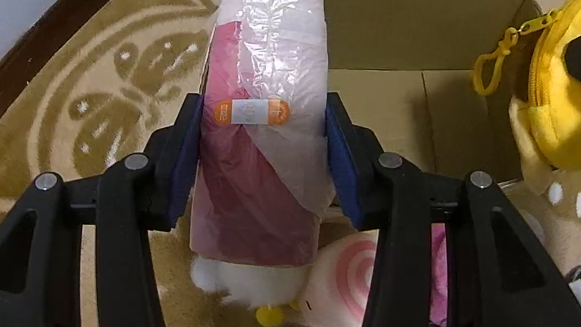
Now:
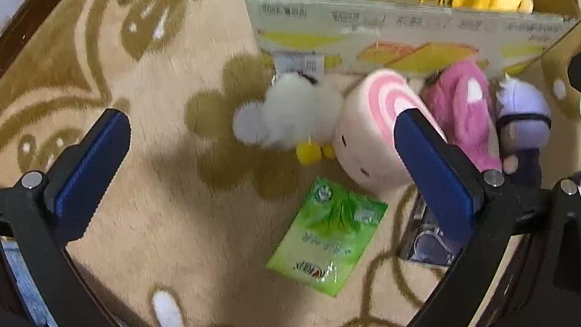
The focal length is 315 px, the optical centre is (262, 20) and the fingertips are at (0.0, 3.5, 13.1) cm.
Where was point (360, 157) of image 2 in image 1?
[326, 322]
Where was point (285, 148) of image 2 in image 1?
[245, 308]
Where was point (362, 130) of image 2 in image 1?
[328, 302]
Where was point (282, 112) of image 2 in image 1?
[239, 280]
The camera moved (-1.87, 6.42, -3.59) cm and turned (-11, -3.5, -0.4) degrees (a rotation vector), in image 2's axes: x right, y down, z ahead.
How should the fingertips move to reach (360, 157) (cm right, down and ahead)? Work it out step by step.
Match in image 1: (326, 322)
Lens distortion: too large to triangulate
Estimated depth ≈ 17.8 cm
Right of the camera ≈ 6.2 cm
Down from the camera ≈ 8.6 cm
From the fingertips = (right, down, depth) − fingertips = (6.2, 8.6, 17.8) − (0.0, 3.5, 13.1) = (6.2, 5.1, 4.7) cm
Is that point where the fingertips would close? no
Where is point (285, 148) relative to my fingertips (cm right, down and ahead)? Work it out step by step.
Match in image 1: (245, 308)
Lens distortion: too large to triangulate
Estimated depth ≈ 20.7 cm
Right of the camera ≈ 1.6 cm
Down from the camera ≈ 8.9 cm
From the fingertips = (right, down, depth) − fingertips = (1.6, 8.9, 20.7) − (0.0, 3.5, 13.1) = (1.6, 5.4, 7.6) cm
Is that point where the fingertips would close? no
